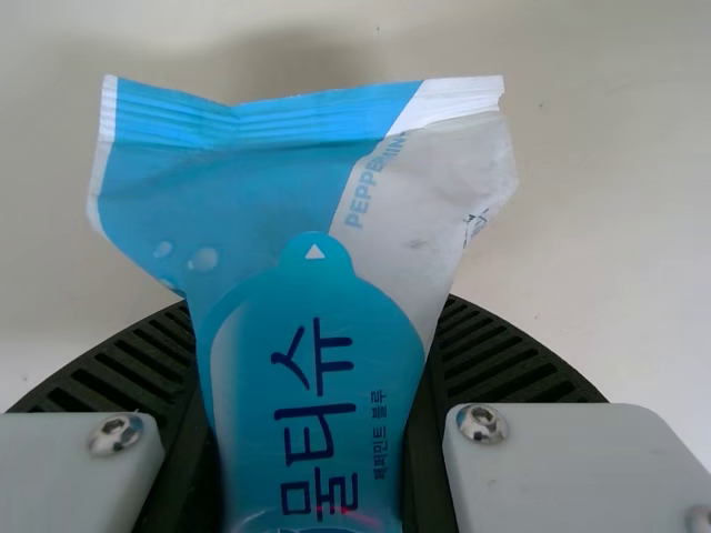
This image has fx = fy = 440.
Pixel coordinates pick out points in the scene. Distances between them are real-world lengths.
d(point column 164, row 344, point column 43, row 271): 5.8 centimeters
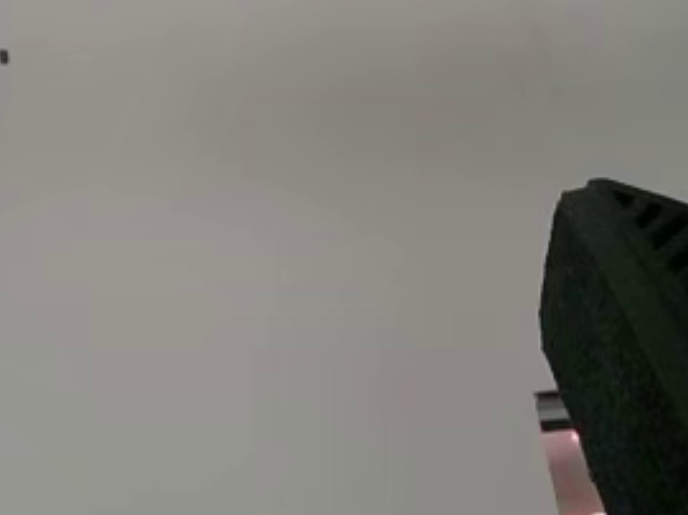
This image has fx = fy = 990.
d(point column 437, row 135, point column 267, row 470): 15.0 centimeters
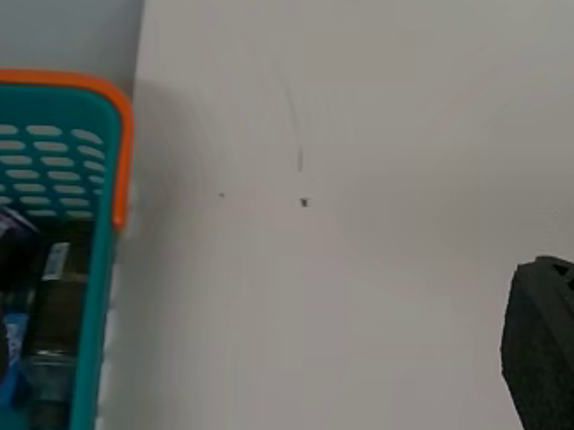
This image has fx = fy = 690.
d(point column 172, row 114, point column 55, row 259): 14.8 centimeters
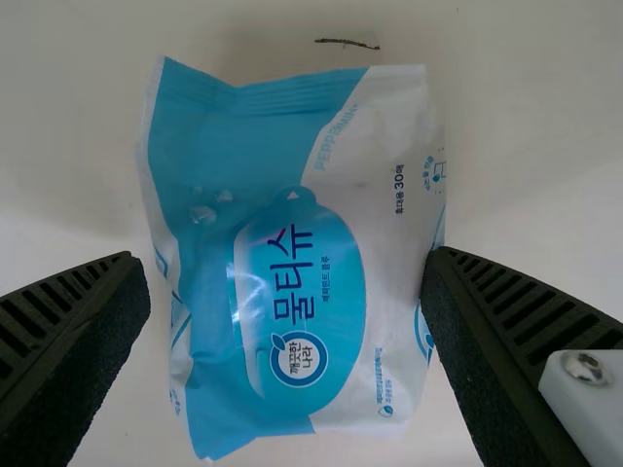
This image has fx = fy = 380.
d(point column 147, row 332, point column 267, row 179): 9.9 centimeters
